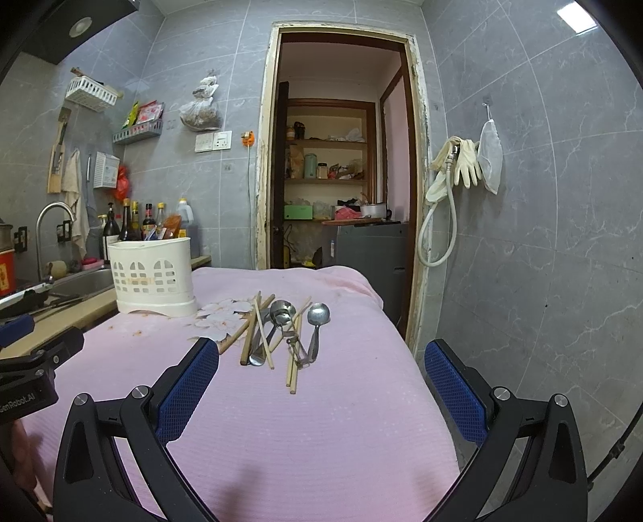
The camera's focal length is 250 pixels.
Prompt: Relative to the camera, is the spot at (437, 371) nearer than the spot at (143, 100)? Yes or no?
Response: yes

Prompt: What's the range from the camera to the spot at (263, 262)?
Response: 101.3 cm

Prompt: Can you tell how far the spot at (287, 466) is from the camera?
Response: 12.5 cm

Prompt: Between the spot at (395, 306) and the spot at (184, 75), which is nearer the lens?
Response: the spot at (184, 75)

Prompt: Work out how far the spot at (337, 253) is from the camera's viewpoint.
Response: 137.1 cm

Prompt: Now find how far the spot at (337, 253) is from the spot at (287, 466).
Response: 127.0 cm

